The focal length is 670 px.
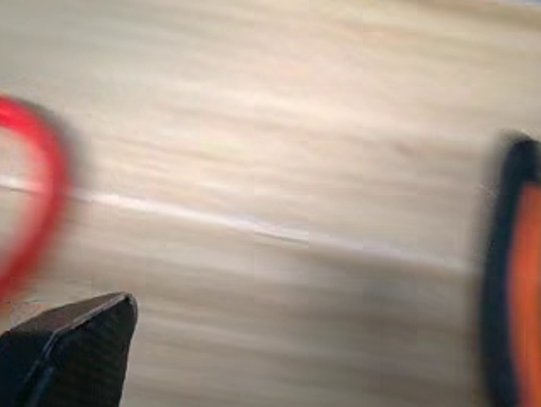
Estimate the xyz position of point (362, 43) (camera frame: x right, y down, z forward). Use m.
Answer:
(0.030, -0.051, 0.221)

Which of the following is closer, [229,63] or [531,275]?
[531,275]

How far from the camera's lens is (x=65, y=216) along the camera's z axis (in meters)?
0.191

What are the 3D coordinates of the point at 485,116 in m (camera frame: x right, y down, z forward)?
(0.066, -0.027, 0.205)

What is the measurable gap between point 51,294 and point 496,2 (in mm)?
169

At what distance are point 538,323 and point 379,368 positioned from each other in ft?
0.133

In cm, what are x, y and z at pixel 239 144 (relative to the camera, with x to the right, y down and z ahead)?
(-0.9, -1.7, 20.3)

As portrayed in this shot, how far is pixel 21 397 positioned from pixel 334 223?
0.130 meters

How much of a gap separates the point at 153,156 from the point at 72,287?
4.6 centimetres

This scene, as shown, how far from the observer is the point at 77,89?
0.213 meters

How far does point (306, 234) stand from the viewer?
187 millimetres

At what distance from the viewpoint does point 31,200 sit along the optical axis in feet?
0.619

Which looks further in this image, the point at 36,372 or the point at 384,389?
the point at 384,389

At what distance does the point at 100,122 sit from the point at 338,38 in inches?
3.15

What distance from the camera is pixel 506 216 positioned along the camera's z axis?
0.549 feet

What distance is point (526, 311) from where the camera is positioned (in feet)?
0.504

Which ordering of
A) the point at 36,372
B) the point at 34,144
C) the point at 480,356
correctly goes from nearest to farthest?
the point at 36,372
the point at 480,356
the point at 34,144

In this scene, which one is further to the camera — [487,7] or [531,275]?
[487,7]

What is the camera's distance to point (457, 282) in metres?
0.178

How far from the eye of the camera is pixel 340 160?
7.84 inches

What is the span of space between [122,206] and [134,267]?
2.0 cm

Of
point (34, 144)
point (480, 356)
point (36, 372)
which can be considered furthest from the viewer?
point (34, 144)

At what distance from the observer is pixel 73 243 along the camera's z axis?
187mm
